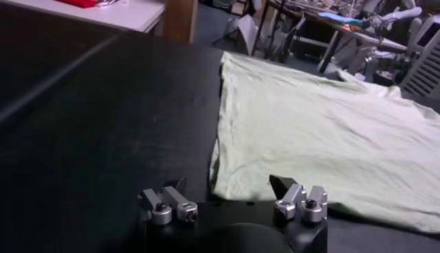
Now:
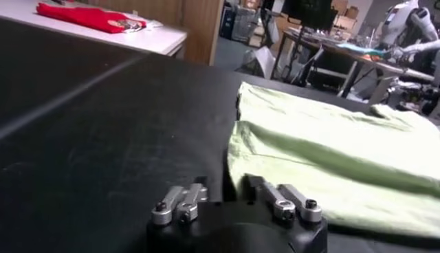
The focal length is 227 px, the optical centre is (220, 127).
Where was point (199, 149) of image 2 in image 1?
[180, 130]
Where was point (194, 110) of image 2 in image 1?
[174, 91]
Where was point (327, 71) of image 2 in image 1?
[309, 40]
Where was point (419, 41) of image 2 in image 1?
[397, 9]
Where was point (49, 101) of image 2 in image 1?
[29, 89]
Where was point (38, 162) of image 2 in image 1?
[30, 150]
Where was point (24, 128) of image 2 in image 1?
[10, 118]
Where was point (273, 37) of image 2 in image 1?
[255, 4]
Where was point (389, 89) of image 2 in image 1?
[366, 59]
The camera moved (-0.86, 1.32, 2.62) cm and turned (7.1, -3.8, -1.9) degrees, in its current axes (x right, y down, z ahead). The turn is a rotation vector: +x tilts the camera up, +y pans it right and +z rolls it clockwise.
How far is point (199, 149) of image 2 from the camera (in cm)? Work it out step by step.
In image 1: (180, 130)
Lens distortion: small
Corrected for the turn = (180, 130) rotated by (-7.1, 3.8, 1.9) degrees = (195, 157)
Parallax in y = 157 - 149 = 8 px, too small to triangulate
Depth ≈ 27.2 cm
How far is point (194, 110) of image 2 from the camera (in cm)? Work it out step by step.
In image 1: (174, 91)
Lens distortion: small
Corrected for the turn = (174, 91) rotated by (-7.1, 3.8, 1.9) degrees = (191, 118)
Parallax in y = 118 - 110 = 8 px, too small to triangulate
Depth ≈ 35.7 cm
